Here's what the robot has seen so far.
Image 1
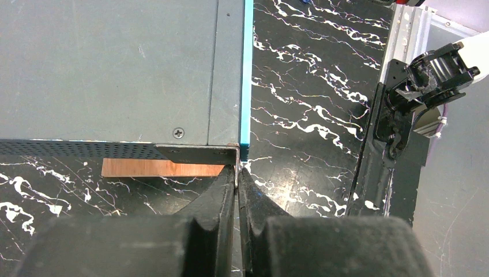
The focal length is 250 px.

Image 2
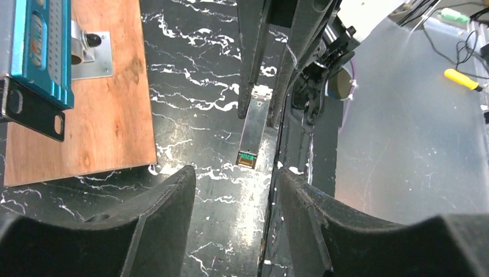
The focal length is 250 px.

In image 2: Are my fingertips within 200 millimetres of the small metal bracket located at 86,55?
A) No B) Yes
A
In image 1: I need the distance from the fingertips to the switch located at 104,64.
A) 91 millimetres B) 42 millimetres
A
